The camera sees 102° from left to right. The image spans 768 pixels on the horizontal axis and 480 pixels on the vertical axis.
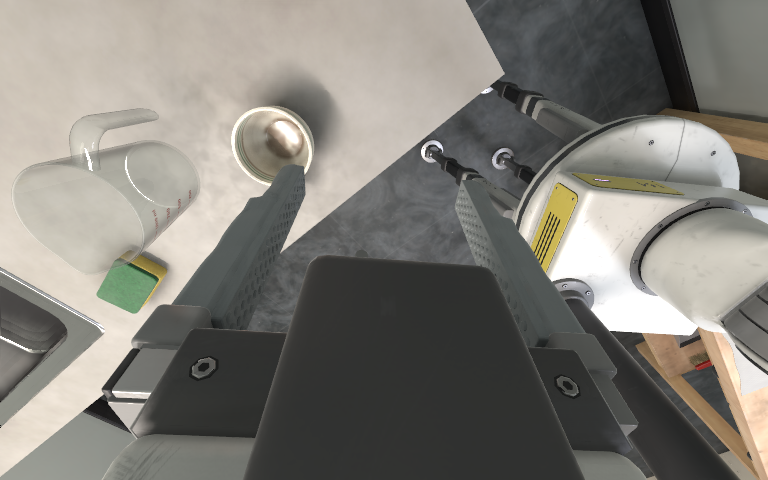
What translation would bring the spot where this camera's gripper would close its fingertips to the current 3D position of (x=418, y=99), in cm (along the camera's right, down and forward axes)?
(4.6, -15.4, 23.9)

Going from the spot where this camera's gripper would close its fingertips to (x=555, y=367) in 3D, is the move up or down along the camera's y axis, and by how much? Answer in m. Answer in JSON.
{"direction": "down", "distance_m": 0.054}

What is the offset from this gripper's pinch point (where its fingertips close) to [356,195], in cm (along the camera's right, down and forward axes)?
(-12.5, -17.6, 126.7)

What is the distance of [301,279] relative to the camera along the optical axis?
1656 millimetres

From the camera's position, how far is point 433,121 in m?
0.419

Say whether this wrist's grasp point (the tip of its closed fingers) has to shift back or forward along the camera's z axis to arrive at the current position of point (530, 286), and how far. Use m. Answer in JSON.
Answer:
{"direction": "back", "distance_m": 0.069}

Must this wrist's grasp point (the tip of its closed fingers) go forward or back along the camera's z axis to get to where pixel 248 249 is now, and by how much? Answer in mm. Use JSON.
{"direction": "back", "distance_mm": 66}

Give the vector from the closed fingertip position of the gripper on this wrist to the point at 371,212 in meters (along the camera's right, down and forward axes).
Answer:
(-0.058, -0.102, 1.311)

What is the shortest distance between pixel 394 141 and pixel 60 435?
272.7 cm

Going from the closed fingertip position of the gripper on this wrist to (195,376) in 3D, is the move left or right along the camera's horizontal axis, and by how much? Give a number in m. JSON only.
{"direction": "left", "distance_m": 0.032}

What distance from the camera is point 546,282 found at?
100mm

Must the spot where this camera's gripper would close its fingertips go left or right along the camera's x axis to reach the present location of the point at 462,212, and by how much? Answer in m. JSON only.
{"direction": "right", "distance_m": 0.040}

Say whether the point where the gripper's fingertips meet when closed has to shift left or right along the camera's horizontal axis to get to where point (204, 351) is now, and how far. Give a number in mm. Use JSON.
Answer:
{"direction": "left", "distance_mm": 33}

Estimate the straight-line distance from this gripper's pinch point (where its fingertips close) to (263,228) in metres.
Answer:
0.074

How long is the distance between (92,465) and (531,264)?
9.442 feet

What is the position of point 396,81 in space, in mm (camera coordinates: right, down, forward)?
(16, -200, 395)

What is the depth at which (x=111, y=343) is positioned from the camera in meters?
0.601

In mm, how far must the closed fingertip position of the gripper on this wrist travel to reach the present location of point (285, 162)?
304

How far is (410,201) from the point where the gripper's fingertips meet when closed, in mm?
1304

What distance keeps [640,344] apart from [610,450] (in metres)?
2.557
